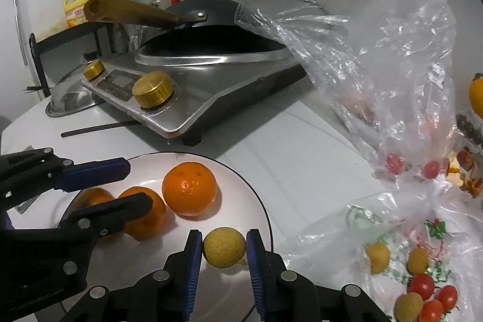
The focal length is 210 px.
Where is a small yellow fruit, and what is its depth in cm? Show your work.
Pixel: (225, 247)
Edge pixels: (224, 226), (224, 268)
Size in the image = 268 − 226 = 42 px
Actual size ≈ 2.5 cm
Distance from the camera = focal length × actual size ÷ size in the image = 210 × 2.5 ÷ 42 = 12.5 cm
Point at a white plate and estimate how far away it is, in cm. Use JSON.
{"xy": [254, 202], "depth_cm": 16.2}
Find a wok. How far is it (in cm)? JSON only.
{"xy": [206, 43], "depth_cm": 28.1}
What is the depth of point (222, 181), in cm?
18.4
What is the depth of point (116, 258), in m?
0.154
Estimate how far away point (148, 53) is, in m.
0.287
